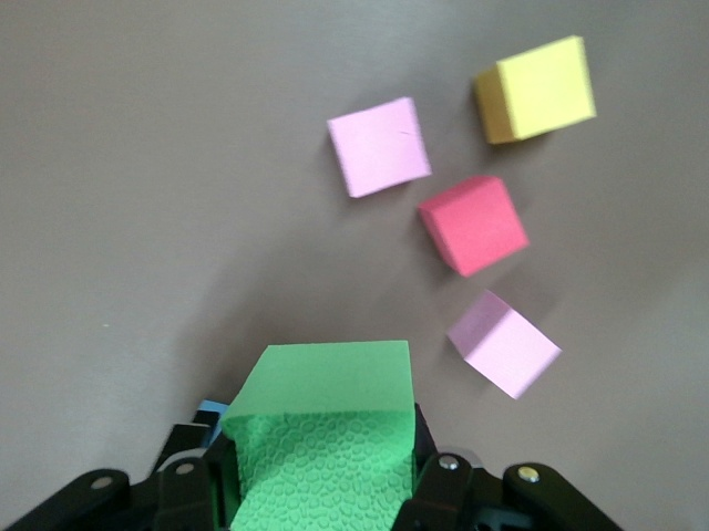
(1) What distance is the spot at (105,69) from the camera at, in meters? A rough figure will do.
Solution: Depth: 0.35 m.
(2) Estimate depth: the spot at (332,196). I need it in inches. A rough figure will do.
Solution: Roughly 15 in.
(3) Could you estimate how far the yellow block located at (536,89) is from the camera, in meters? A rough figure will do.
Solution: Estimated at 0.32 m.
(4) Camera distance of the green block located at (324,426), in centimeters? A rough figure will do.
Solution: Maybe 13 cm.
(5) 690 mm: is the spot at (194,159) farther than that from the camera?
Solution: No
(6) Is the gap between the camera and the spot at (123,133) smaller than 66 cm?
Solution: Yes
